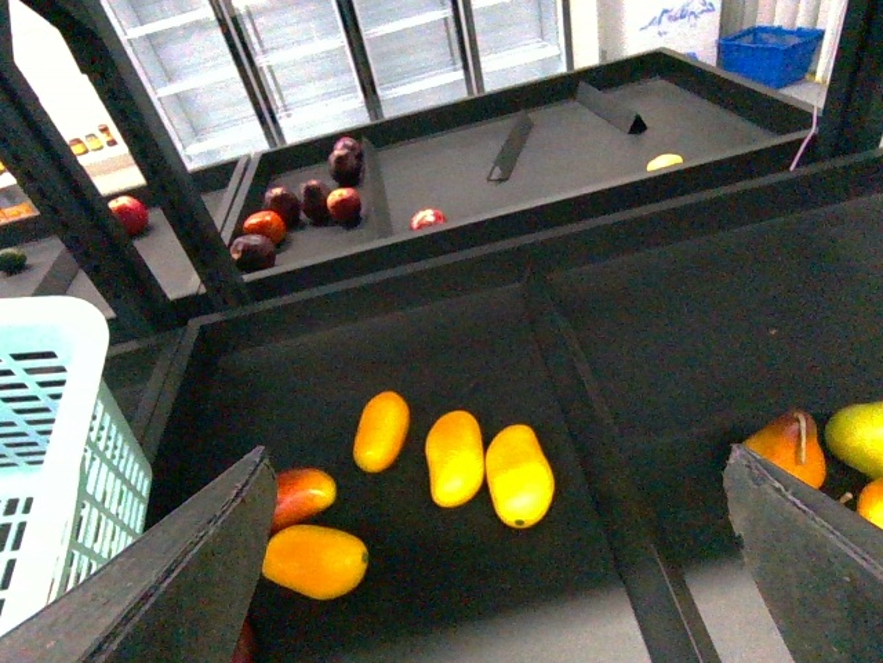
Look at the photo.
> For the basket at pixel (75, 470), what's the left/right correction for the gripper?
I'd say 18.9 centimeters to the left.
> Using the camera on my hand, how far up or down is the basket at pixel (75, 470) from where I point?
Target offset 12.0 centimeters down.
> Forward gap along the gripper's axis between gripper tips and the basket at pixel (75, 470)?
Something like 12.2 centimeters.
